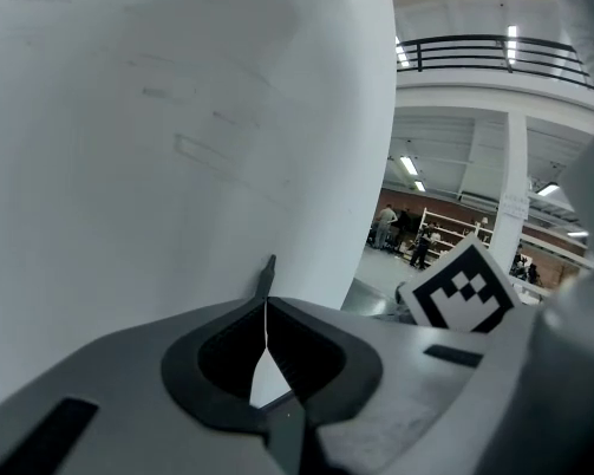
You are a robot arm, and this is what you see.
Between the surface at (252, 231) and the surface at (220, 180), the more distant from the lens is the surface at (252, 231).
Between the surface at (366, 160) and the surface at (266, 72), the more distant from the lens is the surface at (366, 160).
Between the surface at (233, 83) and the surface at (423, 196), the more distant from the lens is the surface at (423, 196).
